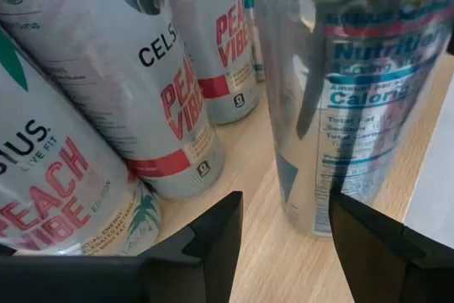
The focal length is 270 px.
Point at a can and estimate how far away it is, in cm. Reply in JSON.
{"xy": [105, 45], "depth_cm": 9.0}
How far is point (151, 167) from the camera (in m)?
0.142
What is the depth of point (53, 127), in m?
0.090
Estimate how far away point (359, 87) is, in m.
0.067
